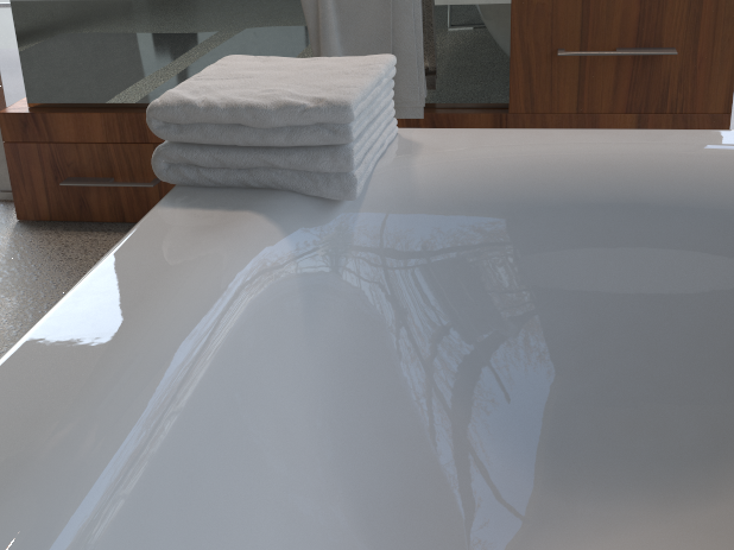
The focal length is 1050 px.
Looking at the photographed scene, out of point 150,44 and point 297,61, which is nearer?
point 297,61

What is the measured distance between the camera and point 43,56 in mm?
2740

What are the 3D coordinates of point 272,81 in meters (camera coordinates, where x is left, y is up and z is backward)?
(0.14, 0.28, -1.54)

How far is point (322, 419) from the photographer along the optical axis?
4.36 ft

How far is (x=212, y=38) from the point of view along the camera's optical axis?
2.65 meters

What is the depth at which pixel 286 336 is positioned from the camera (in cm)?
131

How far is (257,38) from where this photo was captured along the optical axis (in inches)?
103

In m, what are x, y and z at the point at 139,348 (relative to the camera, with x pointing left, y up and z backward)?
(0.23, -0.07, -1.04)

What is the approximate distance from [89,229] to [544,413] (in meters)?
1.64

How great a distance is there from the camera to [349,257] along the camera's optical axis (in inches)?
57.4

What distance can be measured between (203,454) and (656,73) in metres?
1.77

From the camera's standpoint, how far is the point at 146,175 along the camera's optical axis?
2773 millimetres

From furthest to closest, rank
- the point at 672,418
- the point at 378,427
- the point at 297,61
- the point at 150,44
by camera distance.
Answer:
the point at 150,44 > the point at 297,61 > the point at 672,418 > the point at 378,427

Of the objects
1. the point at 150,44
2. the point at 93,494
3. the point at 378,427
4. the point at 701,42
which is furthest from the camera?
the point at 150,44

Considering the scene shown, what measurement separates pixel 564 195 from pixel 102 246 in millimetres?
1493

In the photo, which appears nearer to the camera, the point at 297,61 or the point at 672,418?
the point at 672,418

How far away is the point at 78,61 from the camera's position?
2.73m

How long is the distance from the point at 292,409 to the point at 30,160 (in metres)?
1.81

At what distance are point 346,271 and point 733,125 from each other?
6362 mm

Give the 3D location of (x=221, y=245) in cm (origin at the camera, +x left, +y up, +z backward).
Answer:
(18, 4, -129)

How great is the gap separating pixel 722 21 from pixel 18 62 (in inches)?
287

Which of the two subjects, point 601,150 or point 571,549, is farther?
point 601,150

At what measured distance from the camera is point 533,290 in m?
1.57
